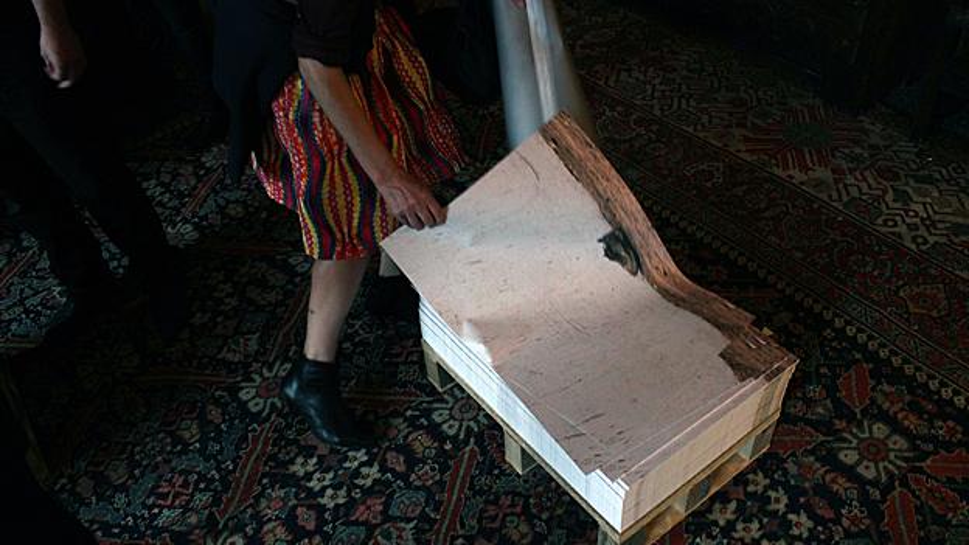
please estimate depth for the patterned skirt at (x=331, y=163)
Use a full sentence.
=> The patterned skirt at (x=331, y=163) appears at a camera distance of 2468 millimetres.
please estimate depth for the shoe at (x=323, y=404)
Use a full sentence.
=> The shoe at (x=323, y=404) appears at a camera distance of 2749 millimetres.
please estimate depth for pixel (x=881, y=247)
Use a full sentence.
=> Pixel (x=881, y=247) appears at a camera distance of 3181 millimetres.
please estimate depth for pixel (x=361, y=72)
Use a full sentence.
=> Pixel (x=361, y=72) appears at a camera distance of 2442 millimetres.
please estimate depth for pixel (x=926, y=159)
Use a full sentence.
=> Pixel (x=926, y=159) appears at a camera distance of 3498 millimetres.
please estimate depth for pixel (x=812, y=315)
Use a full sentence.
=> Pixel (x=812, y=315) appears at a camera distance of 2989 millimetres.
